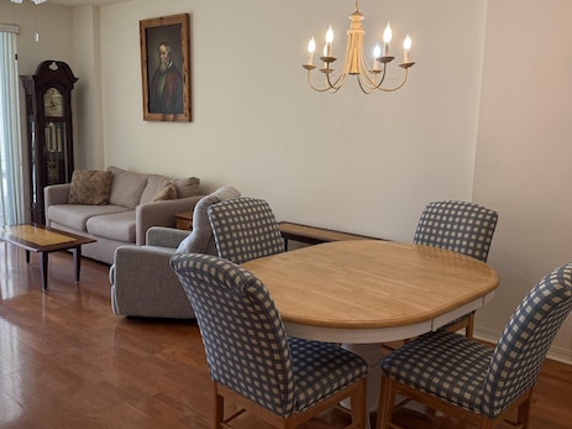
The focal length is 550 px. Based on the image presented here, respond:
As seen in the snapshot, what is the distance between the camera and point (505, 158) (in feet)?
11.0

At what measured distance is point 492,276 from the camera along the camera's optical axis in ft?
8.10

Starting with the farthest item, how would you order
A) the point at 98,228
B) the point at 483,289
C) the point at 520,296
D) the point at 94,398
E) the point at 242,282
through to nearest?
1. the point at 98,228
2. the point at 520,296
3. the point at 94,398
4. the point at 483,289
5. the point at 242,282

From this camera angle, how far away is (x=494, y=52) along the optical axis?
130 inches

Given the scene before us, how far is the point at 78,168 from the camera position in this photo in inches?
257

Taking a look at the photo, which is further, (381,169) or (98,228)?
(98,228)

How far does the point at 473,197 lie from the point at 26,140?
15.8ft

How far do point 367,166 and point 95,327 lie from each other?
7.22ft

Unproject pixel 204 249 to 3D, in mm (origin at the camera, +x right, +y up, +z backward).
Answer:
(-504, -213, -3390)

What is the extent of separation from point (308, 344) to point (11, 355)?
1936 mm

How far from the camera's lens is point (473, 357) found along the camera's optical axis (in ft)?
7.20

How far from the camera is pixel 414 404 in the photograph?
2.75 meters

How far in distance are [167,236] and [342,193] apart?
4.46 feet

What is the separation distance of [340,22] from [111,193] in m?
3.00

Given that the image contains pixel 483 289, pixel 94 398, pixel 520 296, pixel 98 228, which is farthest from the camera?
pixel 98 228

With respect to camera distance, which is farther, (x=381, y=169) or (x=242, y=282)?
(x=381, y=169)

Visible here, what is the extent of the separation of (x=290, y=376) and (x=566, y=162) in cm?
217

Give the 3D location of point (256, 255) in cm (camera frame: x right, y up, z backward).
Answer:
(-16, -22, -297)

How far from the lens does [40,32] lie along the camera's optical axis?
5.95m

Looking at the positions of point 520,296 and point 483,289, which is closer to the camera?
point 483,289

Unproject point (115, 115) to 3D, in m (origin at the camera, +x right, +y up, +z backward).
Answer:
(-1.90, 1.10, -6.05)

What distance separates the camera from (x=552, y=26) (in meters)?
3.09

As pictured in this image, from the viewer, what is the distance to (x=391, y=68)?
377 cm
